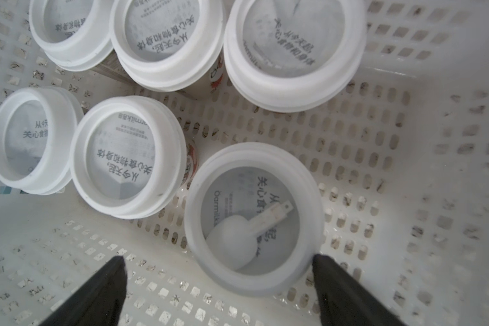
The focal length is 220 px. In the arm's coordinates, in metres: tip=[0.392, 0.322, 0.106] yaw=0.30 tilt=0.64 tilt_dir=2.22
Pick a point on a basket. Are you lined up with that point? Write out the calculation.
Basket: pixel (408, 149)
Where the gripper would land, going straight down: (218, 266)
Offset right in the image: about 0.121 m
Offset up in the image: about 0.058 m
Image right, in the arm's axes = (cos(yaw), sin(yaw)) = (cos(0.30), sin(0.30)) = (0.955, 0.296)
Image up, in the arm's axes = (-sin(yaw), cos(yaw)) = (-0.296, 0.955)
Move = offset right * image right + offset up * image up = 0.121 * (0.955, 0.296) + 0.058 * (-0.296, 0.955) = (0.098, 0.091) m
New position = tip + move = (0.392, 0.322) + (0.098, 0.091) = (0.490, 0.413) m
Distance to move = sqrt(0.098^2 + 0.091^2) = 0.134 m
Lined up (within 0.02 m)? 0.134 >= 0.02, so no
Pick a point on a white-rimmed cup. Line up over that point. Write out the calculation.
White-rimmed cup: pixel (38, 117)
Where the gripper would land, going straight down: (218, 266)
Offset right in the image: about -0.128 m
Offset up in the image: about 0.075 m
Image right, in the arm's axes = (cos(yaw), sin(yaw)) = (cos(0.30), sin(0.30)) = (0.955, 0.296)
Image up, in the arm's axes = (-sin(yaw), cos(yaw)) = (-0.296, 0.955)
Move = offset right * image right + offset up * image up = -0.128 * (0.955, 0.296) + 0.075 * (-0.296, 0.955) = (-0.144, 0.034) m
New position = tip + move = (0.392, 0.322) + (-0.144, 0.034) = (0.248, 0.356) m
Distance to move = sqrt((-0.144)^2 + 0.034^2) = 0.148 m
Lined up already (within 0.02 m)? 0.148 >= 0.02, so no
